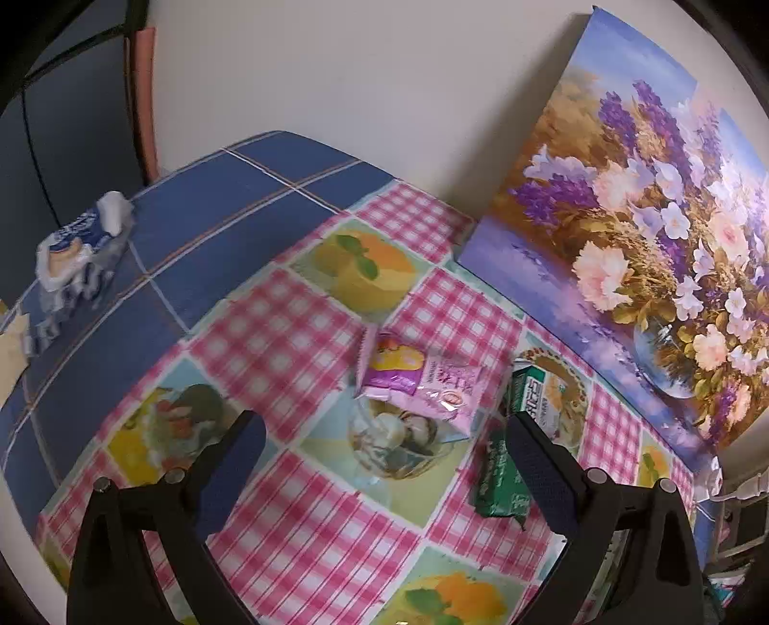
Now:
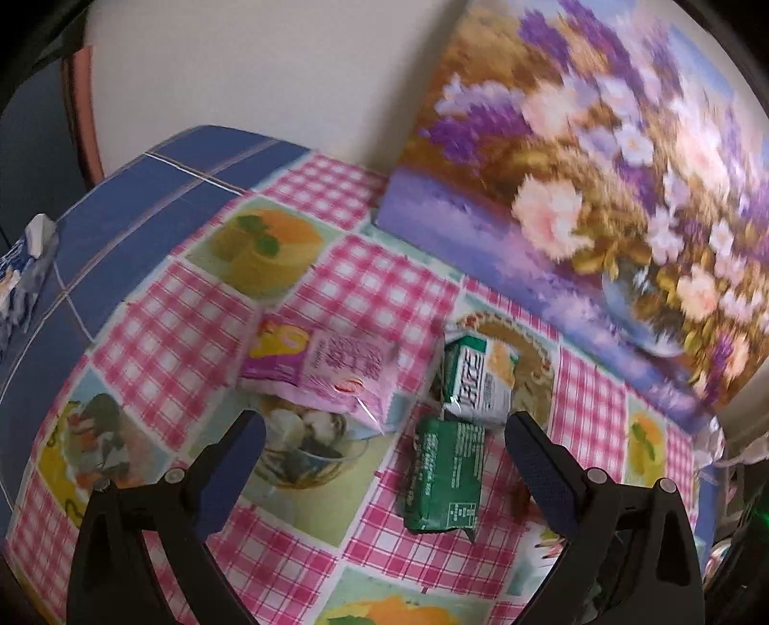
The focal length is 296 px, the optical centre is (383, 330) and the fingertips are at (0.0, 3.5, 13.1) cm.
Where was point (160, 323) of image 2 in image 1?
[268, 325]
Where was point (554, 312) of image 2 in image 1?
[593, 353]
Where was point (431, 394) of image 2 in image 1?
[500, 411]
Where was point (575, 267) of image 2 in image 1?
[614, 318]
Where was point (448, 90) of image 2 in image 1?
[536, 158]
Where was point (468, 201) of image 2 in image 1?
[539, 255]
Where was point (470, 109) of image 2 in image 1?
[552, 178]
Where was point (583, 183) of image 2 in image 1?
[631, 252]
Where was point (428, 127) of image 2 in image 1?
[516, 188]
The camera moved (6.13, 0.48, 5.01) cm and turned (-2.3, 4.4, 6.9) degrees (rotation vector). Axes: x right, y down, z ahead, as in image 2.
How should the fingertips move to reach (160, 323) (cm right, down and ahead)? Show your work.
In image 1: (268, 325)
Lens distortion: too large to triangulate
Estimated depth ≈ 19.2 cm
Right of the camera ≈ -18.3 cm
Down from the camera ≈ -0.6 cm
From the fingertips = (right, down, depth) - fingertips = (-18.3, -0.6, 19.2) - (0.0, 3.5, 13.1) = (-18.3, -4.1, 6.1) cm
Between the fingers? no
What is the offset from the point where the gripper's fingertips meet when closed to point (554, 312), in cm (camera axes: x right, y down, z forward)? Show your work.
In image 1: (593, 353)
Lens distortion: too large to triangulate
Estimated depth ≈ 27.5 cm
Right of the camera ≈ 18.1 cm
Down from the camera ≈ -1.9 cm
From the fingertips = (right, down, depth) - fingertips = (18.1, -1.9, 27.5) - (0.0, 3.5, 13.1) = (18.1, -5.4, 14.4) cm
Between the fingers? no
